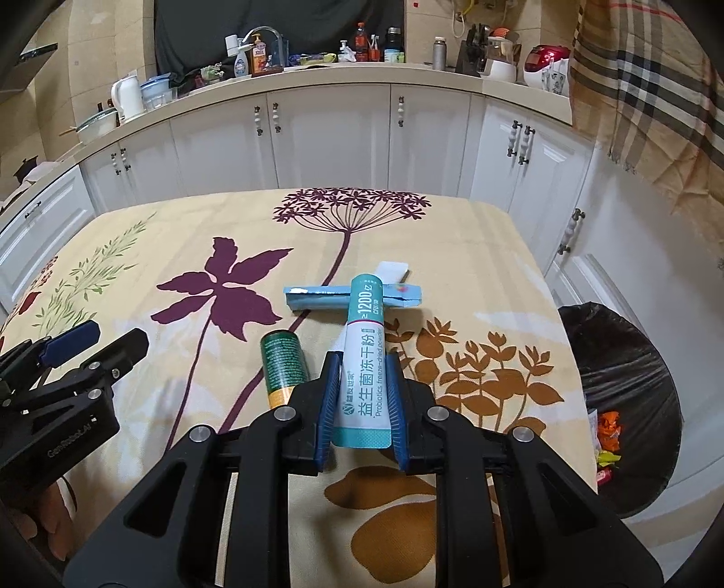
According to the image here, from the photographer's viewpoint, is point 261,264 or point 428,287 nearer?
point 428,287

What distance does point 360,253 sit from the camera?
23.2 cm

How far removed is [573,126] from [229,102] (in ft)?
3.40

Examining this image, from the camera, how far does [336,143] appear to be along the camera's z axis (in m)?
0.92

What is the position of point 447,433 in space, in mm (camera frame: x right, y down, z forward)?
(24, 40, 69)

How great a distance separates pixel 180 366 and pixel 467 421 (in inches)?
6.80

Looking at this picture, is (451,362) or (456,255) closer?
(451,362)

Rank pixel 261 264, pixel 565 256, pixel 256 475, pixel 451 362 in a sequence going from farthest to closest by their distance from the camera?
pixel 565 256 → pixel 261 264 → pixel 451 362 → pixel 256 475

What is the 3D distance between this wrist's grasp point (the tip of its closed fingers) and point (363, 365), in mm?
16

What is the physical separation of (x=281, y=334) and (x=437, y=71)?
0.99m

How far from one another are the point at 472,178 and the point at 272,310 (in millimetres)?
1072

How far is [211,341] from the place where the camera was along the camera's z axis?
168 millimetres

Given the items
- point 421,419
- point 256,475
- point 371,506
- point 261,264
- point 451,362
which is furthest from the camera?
point 261,264

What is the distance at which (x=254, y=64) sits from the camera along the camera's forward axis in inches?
40.63

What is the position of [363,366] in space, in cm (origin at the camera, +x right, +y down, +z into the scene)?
(0.0, 3.1, 11.4)

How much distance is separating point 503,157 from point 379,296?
85.8 centimetres

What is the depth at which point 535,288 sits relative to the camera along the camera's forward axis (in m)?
0.20

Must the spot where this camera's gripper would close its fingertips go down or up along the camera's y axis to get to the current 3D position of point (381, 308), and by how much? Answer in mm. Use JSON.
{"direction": "up", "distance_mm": 28}

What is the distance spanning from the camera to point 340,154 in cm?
94.9

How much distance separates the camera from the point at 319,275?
214 mm

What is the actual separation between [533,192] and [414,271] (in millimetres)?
630

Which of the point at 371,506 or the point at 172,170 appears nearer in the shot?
the point at 371,506

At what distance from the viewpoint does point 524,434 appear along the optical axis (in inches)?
2.51

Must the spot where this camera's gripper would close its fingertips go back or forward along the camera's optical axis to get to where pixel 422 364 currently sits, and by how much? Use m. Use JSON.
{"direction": "forward", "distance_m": 0.026}

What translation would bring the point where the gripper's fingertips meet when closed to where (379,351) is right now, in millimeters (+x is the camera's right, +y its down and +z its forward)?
(6, -10, -8)

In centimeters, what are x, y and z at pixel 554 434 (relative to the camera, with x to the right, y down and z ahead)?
(10.8, 8.1, 11.5)

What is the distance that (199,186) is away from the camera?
978mm
